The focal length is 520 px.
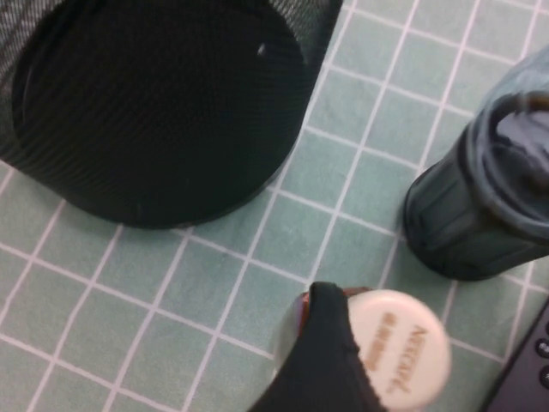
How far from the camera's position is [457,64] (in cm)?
35.3

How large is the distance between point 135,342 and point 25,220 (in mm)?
105

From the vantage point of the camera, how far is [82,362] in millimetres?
301

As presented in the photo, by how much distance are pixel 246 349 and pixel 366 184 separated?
126mm

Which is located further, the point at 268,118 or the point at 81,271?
the point at 81,271

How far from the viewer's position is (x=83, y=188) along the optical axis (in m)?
0.253

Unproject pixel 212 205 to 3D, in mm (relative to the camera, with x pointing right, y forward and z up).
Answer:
(-34, 302, 4)

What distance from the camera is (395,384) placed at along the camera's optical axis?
0.136 m

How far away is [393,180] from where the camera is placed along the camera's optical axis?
33.0 cm

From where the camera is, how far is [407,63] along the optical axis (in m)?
0.354

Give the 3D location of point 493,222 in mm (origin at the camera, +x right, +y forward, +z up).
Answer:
(92, 215, -4)

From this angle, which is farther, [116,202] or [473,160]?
[116,202]

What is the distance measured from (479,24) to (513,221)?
0.686 ft

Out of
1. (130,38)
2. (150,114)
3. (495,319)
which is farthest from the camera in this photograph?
(495,319)

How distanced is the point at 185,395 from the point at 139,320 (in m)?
0.051

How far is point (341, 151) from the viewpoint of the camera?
33.6 cm

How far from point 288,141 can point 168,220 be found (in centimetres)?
8.5

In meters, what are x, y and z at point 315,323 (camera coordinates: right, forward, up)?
(0.008, 0.098, -0.021)

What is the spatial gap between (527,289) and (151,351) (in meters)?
0.224

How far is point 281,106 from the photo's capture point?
24.0cm

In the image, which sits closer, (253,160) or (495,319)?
(253,160)

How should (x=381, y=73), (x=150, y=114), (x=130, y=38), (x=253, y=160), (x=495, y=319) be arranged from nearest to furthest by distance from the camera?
(x=130, y=38), (x=150, y=114), (x=253, y=160), (x=495, y=319), (x=381, y=73)

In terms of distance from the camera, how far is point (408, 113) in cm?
34.3
